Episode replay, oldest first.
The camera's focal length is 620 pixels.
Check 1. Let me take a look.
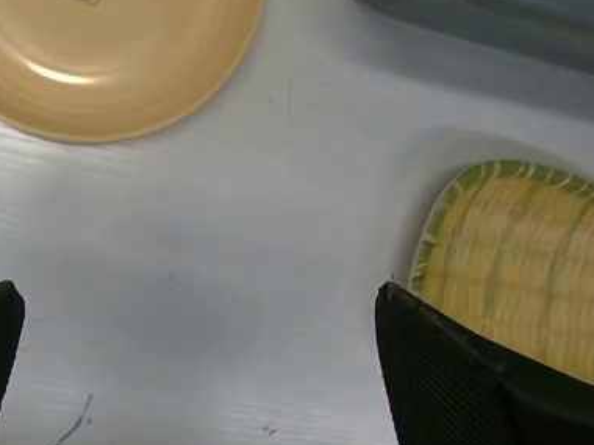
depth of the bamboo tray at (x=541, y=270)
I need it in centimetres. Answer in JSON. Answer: {"estimate_cm": 45.4}
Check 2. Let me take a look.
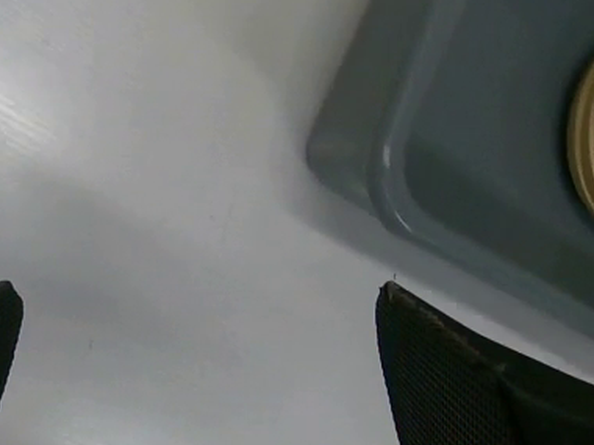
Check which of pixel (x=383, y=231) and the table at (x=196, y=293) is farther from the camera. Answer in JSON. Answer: {"estimate": "pixel (x=383, y=231)"}
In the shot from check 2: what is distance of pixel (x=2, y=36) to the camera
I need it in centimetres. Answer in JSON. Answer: {"estimate_cm": 36.5}
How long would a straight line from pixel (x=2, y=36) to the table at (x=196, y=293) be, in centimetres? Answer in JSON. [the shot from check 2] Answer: {"estimate_cm": 22.0}
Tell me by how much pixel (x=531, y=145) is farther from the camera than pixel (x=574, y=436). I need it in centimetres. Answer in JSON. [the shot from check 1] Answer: {"estimate_cm": 38.2}
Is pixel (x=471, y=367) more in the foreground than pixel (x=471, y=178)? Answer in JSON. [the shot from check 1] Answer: {"estimate": true}
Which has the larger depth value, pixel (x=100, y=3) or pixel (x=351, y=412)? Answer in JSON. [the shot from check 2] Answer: {"estimate": "pixel (x=351, y=412)"}
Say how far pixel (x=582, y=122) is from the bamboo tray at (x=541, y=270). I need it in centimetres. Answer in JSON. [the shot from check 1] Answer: {"estimate_cm": 11.1}
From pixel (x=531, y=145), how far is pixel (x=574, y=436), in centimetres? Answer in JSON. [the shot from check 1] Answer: {"estimate_cm": 41.2}
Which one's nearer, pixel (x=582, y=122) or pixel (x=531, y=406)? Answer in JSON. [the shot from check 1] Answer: {"estimate": "pixel (x=531, y=406)"}
